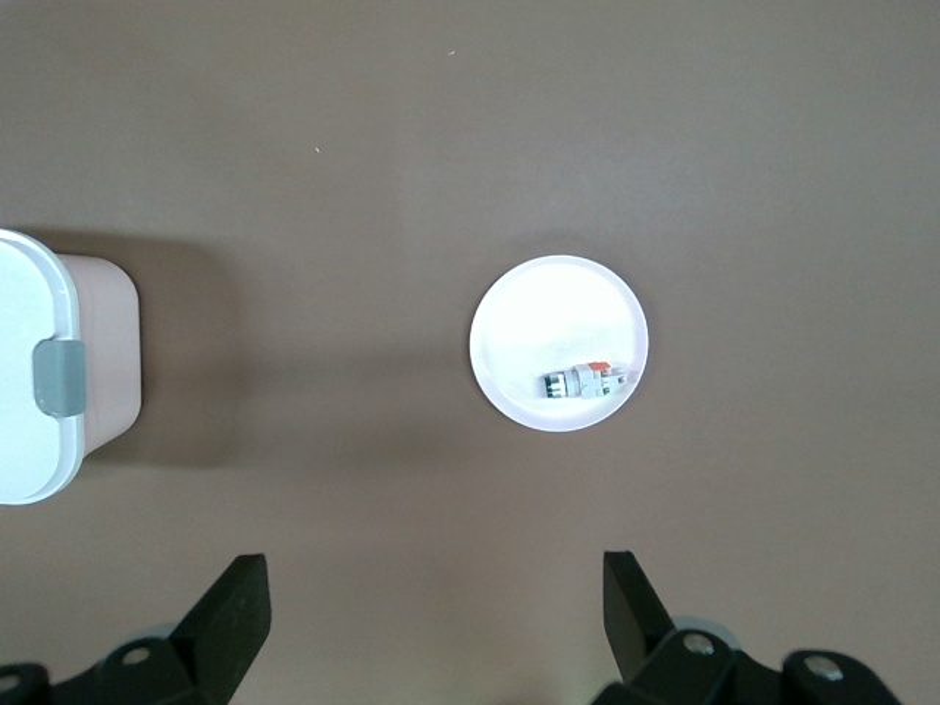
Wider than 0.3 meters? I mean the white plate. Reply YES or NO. NO
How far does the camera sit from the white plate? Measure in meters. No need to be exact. 0.59 meters
